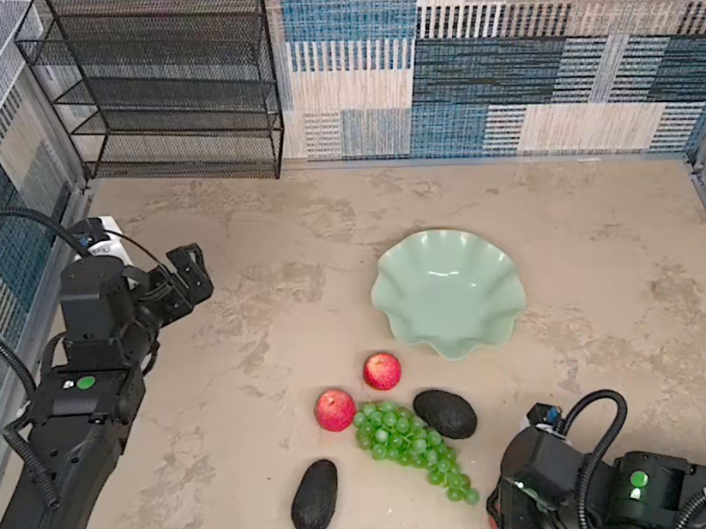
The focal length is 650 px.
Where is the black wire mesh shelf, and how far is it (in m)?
(136, 80), 1.125 m
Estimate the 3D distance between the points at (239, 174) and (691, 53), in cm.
82.4
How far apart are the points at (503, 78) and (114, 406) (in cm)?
85.0
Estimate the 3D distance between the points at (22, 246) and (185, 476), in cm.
49.4
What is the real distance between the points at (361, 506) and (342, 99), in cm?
67.7
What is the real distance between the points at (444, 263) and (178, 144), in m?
0.556
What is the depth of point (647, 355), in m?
0.982
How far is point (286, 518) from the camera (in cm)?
81.0
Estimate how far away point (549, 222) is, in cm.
115.1
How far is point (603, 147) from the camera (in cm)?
126.4
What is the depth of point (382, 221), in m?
1.153
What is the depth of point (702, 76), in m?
1.138
